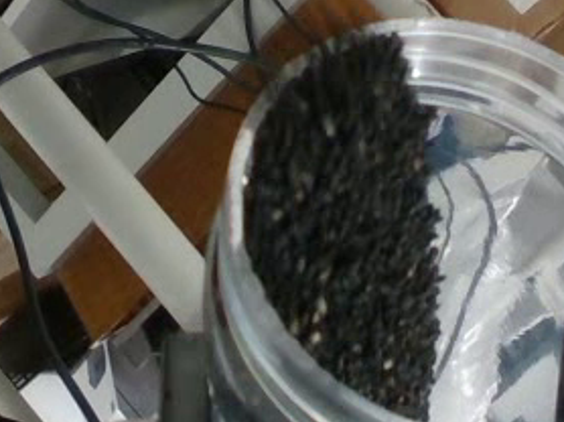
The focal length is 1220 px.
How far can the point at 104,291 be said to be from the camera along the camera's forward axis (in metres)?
1.396

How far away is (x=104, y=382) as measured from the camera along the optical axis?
1576 millimetres

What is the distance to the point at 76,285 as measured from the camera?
141.0cm

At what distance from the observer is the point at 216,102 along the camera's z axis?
126.4 centimetres

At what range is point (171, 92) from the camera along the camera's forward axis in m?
1.286

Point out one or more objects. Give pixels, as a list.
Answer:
- jar (443, 305)

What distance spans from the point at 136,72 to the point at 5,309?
395 mm

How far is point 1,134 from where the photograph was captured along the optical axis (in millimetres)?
1475

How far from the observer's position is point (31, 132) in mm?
766

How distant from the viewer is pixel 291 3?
3.959 feet

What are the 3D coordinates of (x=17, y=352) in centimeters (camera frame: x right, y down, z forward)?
(-36.6, 19.6, 167.4)

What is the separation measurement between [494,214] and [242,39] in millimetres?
1058

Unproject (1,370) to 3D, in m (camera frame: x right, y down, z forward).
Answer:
(-0.367, 0.209, 1.580)
